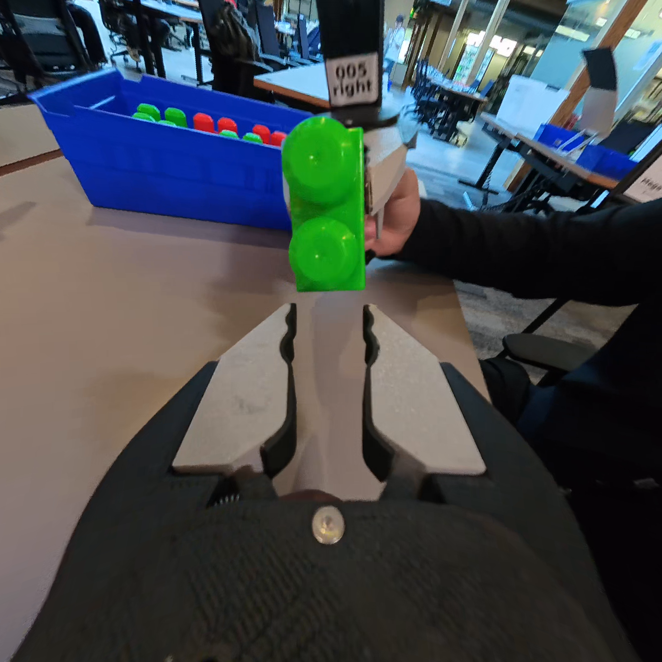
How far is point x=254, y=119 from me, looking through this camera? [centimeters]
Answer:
44.2 centimeters
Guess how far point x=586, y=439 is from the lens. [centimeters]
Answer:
32.6 centimeters
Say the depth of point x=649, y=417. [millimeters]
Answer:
281 millimeters
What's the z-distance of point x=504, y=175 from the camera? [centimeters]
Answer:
394.3 centimeters
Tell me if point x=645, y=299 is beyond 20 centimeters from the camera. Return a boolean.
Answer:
true
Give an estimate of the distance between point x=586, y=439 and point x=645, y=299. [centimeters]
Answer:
17.8 centimeters
